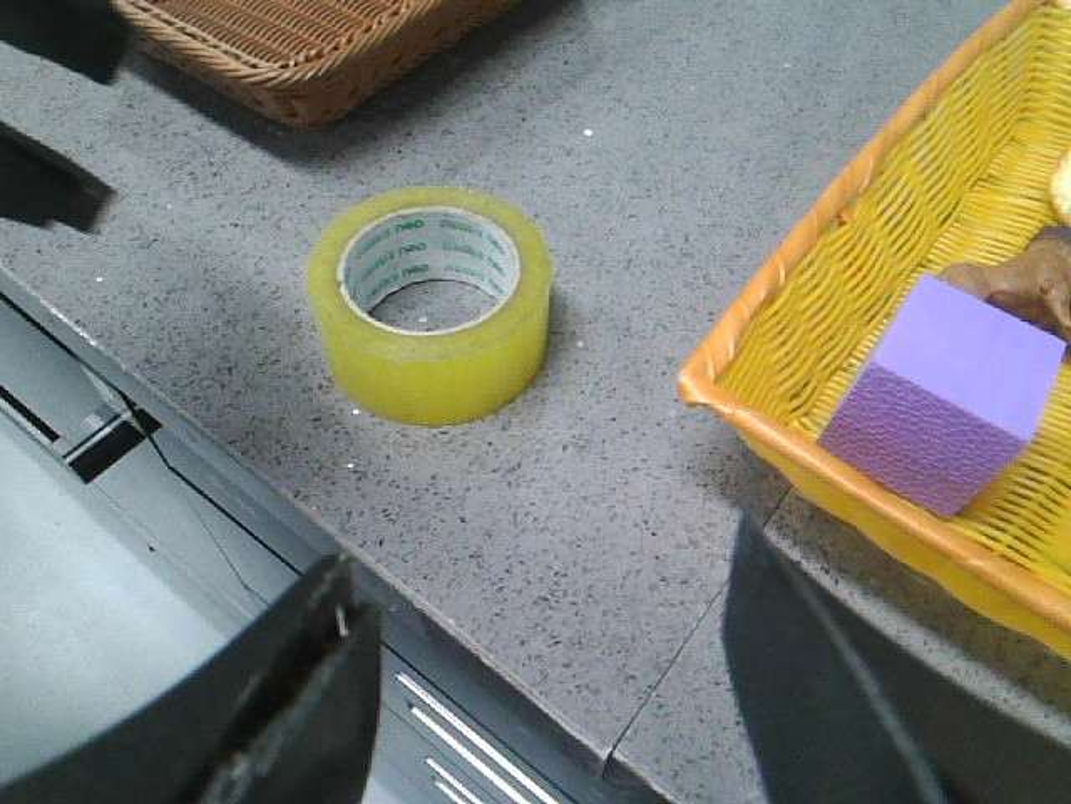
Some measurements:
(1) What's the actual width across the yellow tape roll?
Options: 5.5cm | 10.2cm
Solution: 10.2cm
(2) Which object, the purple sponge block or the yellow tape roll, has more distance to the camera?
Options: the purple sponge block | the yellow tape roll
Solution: the yellow tape roll
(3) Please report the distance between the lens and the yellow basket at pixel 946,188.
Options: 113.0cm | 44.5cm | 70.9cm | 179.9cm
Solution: 44.5cm
